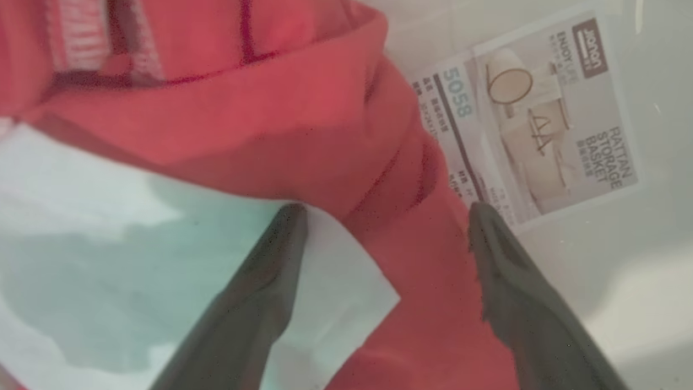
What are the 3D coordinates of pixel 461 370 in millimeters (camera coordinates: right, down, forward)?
(36, 55, 132)

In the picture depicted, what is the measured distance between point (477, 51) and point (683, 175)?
85 millimetres

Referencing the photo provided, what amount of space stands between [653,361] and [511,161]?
10.0 centimetres

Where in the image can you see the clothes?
(216, 68)

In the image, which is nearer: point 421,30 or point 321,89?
point 321,89

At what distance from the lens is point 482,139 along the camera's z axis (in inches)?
5.56

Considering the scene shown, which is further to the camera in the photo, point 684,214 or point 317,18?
point 684,214

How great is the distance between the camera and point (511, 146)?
0.140 meters

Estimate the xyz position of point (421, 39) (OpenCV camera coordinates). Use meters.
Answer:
(0.025, -0.052, 0.134)

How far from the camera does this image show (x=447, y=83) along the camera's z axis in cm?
13.7

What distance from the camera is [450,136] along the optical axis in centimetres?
14.3

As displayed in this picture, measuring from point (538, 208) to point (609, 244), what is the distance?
0.030m

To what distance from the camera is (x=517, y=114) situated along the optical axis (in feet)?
0.447

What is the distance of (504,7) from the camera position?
0.126m

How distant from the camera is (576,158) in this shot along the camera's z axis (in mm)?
137

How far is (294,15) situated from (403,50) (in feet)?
0.169

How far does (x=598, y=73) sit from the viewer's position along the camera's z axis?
0.415 feet

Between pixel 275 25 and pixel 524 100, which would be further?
pixel 524 100
